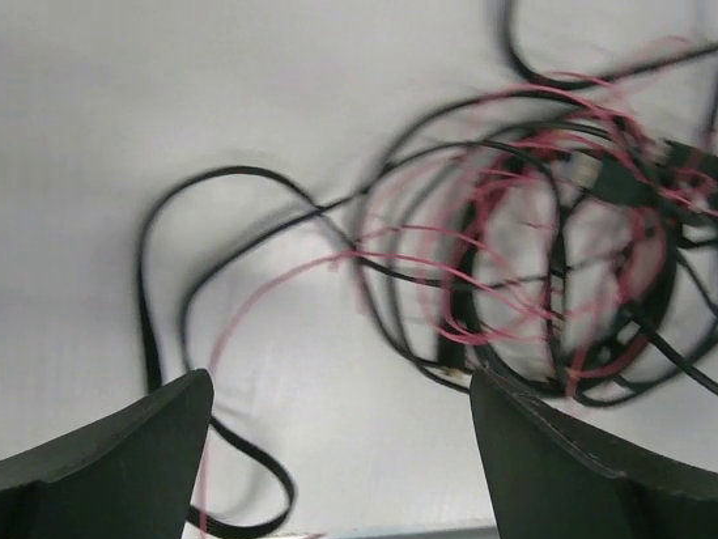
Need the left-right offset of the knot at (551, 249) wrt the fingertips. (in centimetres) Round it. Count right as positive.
+12
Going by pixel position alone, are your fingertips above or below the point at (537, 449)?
Above.
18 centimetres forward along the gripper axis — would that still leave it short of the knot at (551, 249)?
No.
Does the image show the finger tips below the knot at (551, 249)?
Yes.
